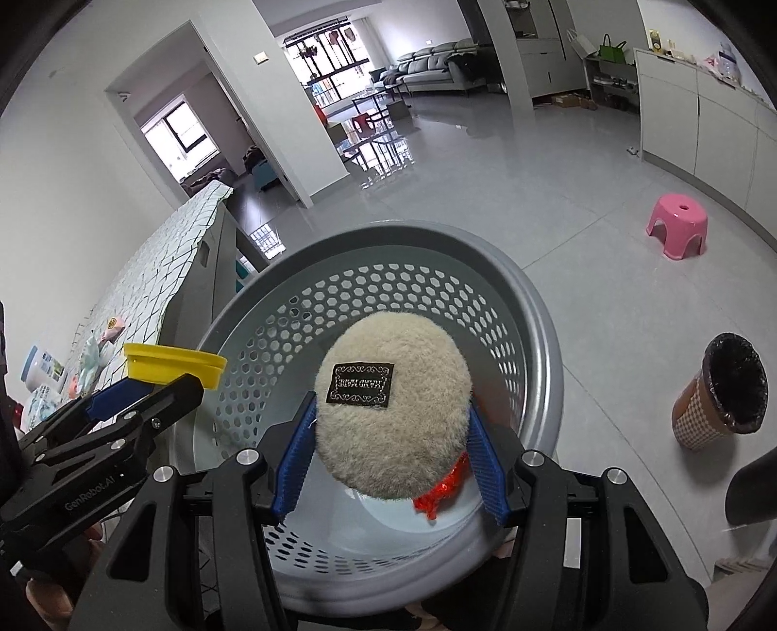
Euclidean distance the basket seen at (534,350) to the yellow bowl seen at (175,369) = 182 mm
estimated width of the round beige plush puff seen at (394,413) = 55 mm
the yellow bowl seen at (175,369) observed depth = 133 mm
